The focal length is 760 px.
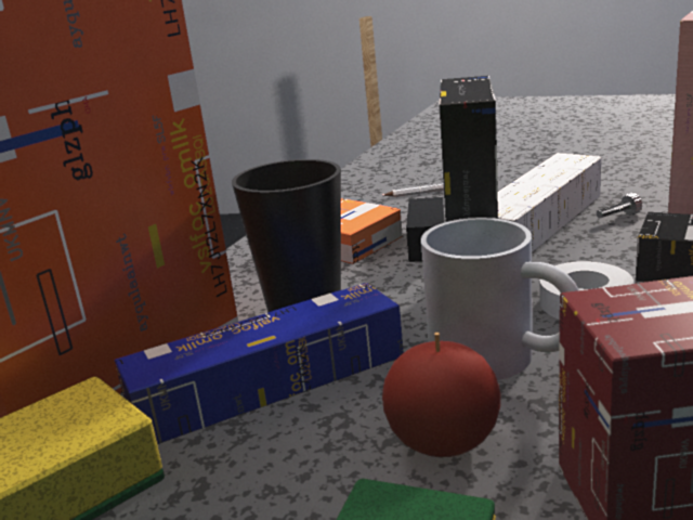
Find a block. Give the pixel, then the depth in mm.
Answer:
(420, 222), 649 mm

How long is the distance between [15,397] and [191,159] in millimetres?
186

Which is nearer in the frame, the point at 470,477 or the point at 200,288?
the point at 470,477

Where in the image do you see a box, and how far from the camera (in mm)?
[261,360], 458 mm

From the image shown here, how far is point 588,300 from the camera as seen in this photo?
342 millimetres

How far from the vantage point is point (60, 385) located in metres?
0.464

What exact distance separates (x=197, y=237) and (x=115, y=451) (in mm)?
182

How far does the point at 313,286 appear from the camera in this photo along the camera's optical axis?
0.538 metres

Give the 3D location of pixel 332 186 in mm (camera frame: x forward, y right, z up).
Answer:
(520, -9, 50)

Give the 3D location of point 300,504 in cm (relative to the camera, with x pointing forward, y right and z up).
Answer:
(38.4, -2.3, -12.4)

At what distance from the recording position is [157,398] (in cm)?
43.5

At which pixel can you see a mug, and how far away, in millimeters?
(486, 290), 446 millimeters

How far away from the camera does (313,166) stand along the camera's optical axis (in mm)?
565

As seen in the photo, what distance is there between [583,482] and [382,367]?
0.173 meters

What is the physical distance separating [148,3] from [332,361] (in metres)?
0.250

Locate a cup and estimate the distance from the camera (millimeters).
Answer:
(292,228), 514 millimeters

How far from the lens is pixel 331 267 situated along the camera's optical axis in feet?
1.781

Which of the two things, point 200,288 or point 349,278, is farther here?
point 349,278

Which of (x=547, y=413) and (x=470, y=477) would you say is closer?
(x=470, y=477)

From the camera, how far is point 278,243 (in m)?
0.520

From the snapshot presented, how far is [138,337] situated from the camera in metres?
0.504
